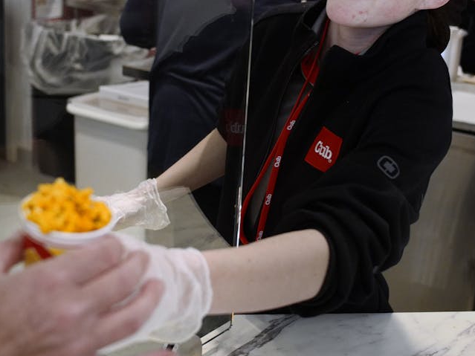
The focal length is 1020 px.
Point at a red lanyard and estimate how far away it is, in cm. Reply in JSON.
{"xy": [281, 144], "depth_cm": 115.8}
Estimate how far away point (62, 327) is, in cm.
69.6
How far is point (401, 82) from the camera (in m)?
1.07
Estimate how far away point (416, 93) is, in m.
1.07
